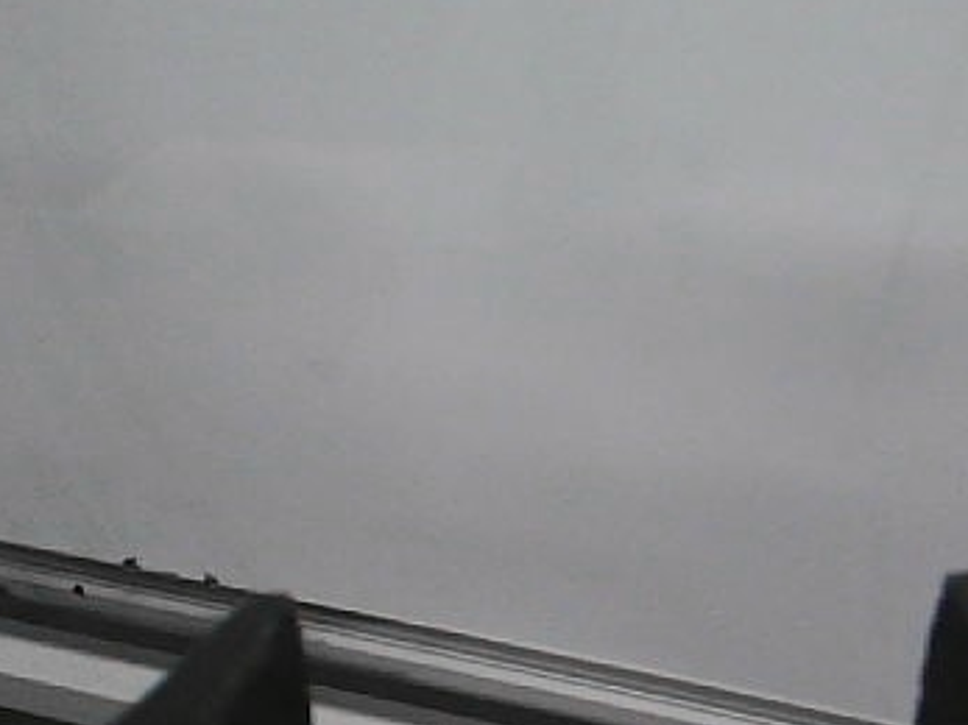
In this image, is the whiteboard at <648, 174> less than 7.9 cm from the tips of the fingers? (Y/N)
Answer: N.
